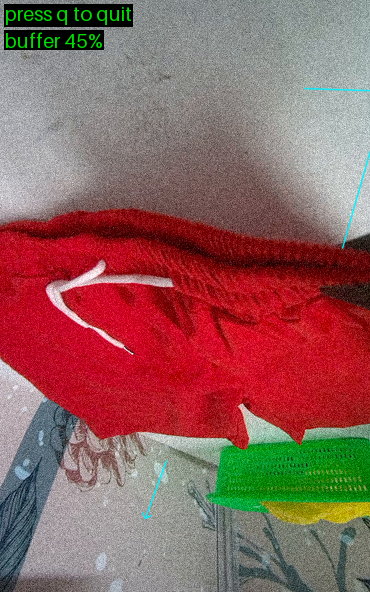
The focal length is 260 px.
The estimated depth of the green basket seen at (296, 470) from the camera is 53.9 cm.
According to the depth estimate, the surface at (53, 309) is 24.6 cm from the camera.
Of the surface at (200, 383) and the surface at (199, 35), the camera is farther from the surface at (200, 383).
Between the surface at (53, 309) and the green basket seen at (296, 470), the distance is 54.4 cm.
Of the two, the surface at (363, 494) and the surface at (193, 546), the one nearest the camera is the surface at (363, 494).
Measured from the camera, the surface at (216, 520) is 80.7 cm away.
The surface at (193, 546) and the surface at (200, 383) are 64.7 cm apart.
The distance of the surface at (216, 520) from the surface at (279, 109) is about 100.7 cm.
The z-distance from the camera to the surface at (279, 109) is 13.0 cm.
